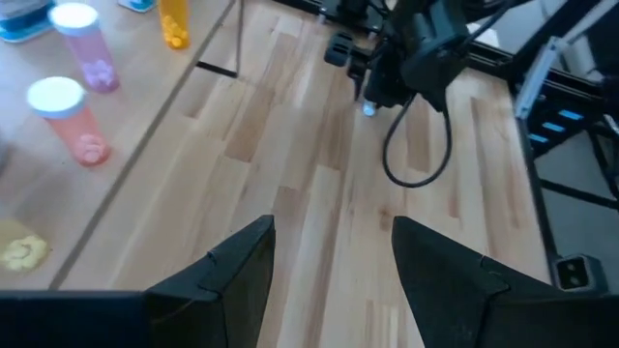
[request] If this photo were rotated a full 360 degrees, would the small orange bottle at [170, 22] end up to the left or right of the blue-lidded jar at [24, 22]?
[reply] Right.
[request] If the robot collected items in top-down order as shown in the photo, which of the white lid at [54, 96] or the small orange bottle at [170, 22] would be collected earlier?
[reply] The small orange bottle.
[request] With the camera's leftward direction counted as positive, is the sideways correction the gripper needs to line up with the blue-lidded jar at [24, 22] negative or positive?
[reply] Positive.
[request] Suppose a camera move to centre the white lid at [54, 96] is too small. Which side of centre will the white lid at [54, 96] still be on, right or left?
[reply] Left.
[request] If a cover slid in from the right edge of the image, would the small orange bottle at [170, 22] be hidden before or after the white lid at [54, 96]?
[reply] Before.
